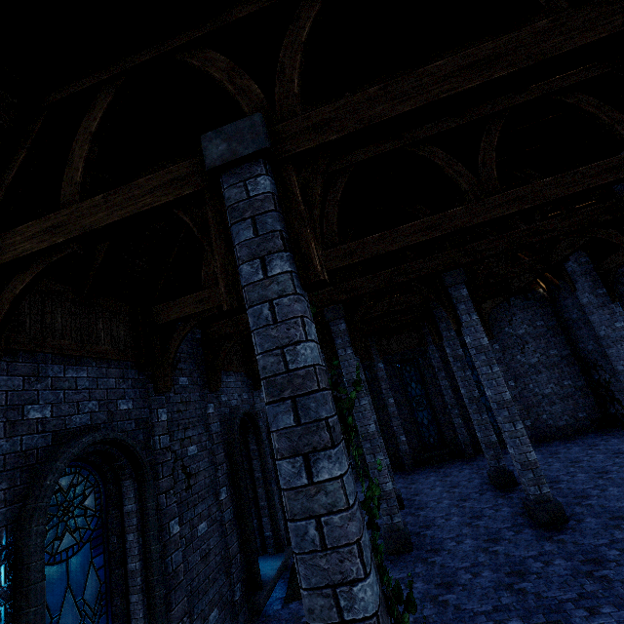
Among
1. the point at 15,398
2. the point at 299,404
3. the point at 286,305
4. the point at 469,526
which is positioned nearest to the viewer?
the point at 299,404

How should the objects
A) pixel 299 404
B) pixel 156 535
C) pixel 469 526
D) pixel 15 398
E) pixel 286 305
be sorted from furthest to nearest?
pixel 469 526
pixel 156 535
pixel 15 398
pixel 286 305
pixel 299 404

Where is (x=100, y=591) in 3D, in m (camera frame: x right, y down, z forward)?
(-3.03, 4.01, 4.48)

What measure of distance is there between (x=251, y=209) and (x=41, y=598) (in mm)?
4519

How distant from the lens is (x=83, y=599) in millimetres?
4230

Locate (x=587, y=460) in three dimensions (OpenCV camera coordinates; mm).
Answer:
(10180, 5495, 11531)

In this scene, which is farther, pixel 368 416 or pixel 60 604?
pixel 368 416

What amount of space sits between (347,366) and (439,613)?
5.87 meters

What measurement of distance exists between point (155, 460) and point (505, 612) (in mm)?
6931

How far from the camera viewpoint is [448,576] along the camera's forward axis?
707 centimetres

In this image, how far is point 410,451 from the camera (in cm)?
1631

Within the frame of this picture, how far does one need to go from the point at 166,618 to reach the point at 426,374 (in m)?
15.0

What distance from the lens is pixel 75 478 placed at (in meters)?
4.59

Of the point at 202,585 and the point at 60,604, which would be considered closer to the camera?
the point at 60,604

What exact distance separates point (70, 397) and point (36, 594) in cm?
218

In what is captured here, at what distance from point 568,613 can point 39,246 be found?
9.58 m

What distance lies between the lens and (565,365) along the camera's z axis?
51.1 feet

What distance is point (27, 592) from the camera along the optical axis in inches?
127

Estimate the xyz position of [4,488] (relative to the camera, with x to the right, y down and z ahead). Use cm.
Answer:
(-338, 194, 343)

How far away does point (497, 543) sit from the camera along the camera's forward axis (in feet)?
25.7

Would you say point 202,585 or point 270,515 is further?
point 270,515

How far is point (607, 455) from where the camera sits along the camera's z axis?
1150 centimetres

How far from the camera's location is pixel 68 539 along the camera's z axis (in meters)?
4.27
